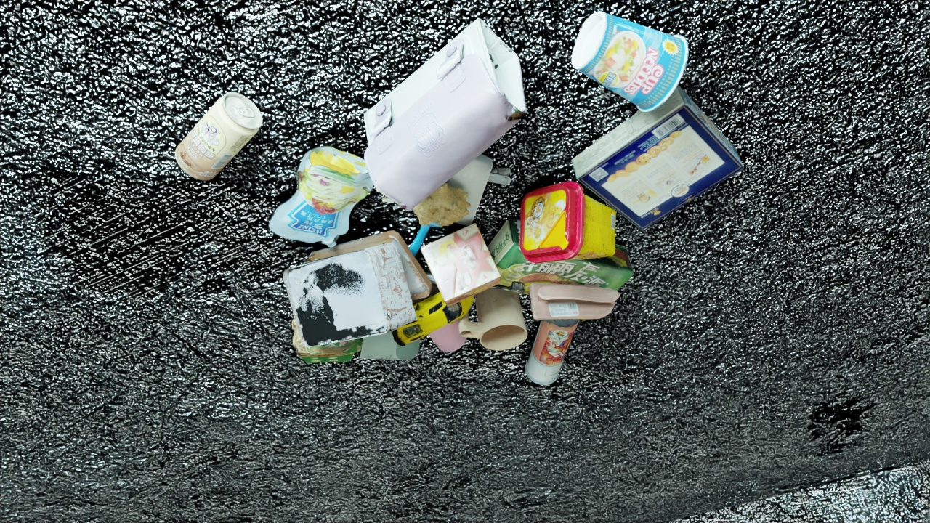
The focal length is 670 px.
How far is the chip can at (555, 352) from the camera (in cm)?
132.3
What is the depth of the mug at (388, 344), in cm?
124.1
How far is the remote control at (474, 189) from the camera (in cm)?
98.3
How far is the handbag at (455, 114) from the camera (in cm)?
80.2
